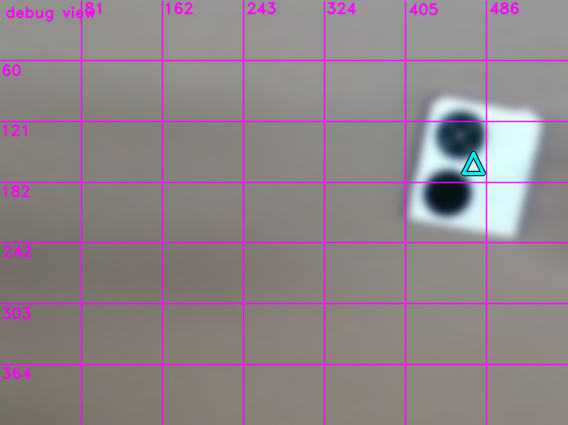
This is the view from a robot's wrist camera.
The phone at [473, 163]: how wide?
7.7cm
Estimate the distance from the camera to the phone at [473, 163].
64.3cm
